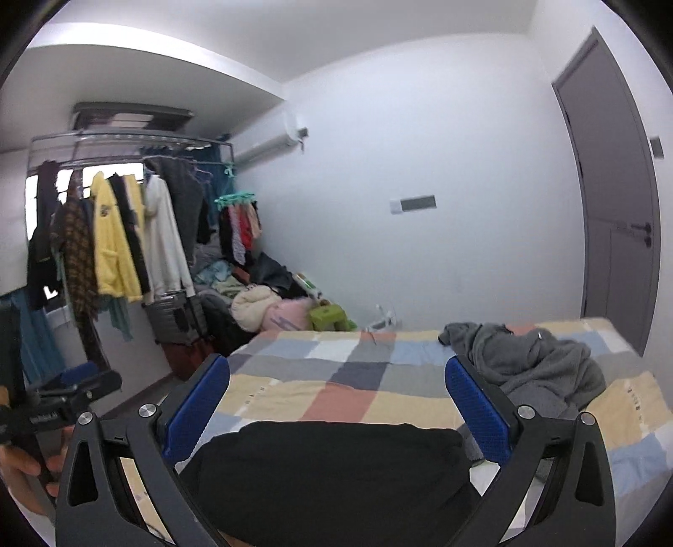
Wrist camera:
> In terms of distance from the camera, does the spot at (235, 415) exceed the spot at (379, 277)?
No
> The spot at (462, 447) or the spot at (515, 154): which one is nearer the camera?
The spot at (462, 447)
> How long would a straight line from the spot at (235, 415) to the spot at (515, 154) be?
214 centimeters
> Please estimate how far the spot at (379, 277) lies from the spot at (530, 193).
134 centimeters
